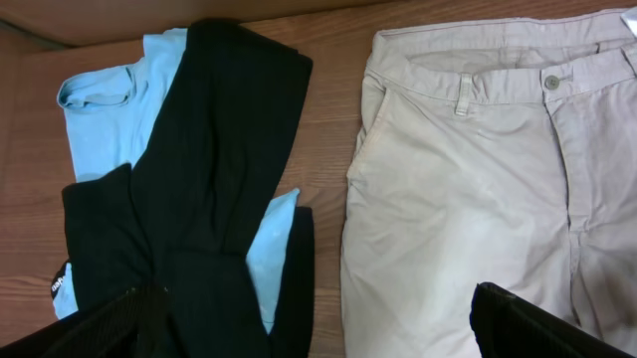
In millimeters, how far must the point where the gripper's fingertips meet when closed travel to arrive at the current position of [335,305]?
327

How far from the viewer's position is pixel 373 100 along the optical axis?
420mm

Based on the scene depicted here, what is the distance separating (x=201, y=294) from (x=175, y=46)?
0.340 metres

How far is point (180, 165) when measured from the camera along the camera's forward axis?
1.438ft

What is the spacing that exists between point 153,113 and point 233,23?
0.177 meters

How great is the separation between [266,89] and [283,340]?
0.328 metres

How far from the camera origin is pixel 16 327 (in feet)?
1.591

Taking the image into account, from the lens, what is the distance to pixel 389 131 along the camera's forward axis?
16.43 inches

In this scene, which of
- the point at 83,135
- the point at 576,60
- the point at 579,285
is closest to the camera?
the point at 579,285

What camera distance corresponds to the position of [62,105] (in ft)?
1.670

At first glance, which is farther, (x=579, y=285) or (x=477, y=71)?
(x=477, y=71)

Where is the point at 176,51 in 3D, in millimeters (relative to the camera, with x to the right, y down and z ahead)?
(-202, -182, 453)

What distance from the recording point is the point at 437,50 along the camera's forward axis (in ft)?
1.382

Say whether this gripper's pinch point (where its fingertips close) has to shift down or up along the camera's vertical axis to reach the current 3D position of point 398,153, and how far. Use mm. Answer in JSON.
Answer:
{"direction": "up", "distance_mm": 67}

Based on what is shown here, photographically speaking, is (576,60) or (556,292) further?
(576,60)

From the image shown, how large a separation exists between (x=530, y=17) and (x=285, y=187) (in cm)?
38.2

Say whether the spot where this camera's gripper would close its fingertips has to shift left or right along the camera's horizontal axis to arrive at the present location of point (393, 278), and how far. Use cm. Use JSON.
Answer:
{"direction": "right", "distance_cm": 9.0}

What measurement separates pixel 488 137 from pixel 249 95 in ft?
1.035

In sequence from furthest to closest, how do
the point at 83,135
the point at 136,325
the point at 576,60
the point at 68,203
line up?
the point at 83,135, the point at 68,203, the point at 576,60, the point at 136,325

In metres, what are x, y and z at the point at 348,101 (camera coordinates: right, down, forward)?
(0.039, -0.105, 0.435)

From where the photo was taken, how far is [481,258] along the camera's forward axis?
0.374m

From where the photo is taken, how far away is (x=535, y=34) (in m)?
0.398

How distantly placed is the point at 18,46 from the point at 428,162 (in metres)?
0.703

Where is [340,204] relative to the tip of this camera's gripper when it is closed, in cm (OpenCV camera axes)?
(2.8, -0.2, 32.2)

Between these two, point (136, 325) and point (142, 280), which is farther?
point (142, 280)

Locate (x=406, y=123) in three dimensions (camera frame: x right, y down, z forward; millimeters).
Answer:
(111, -72, 414)

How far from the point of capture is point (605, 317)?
34.0cm
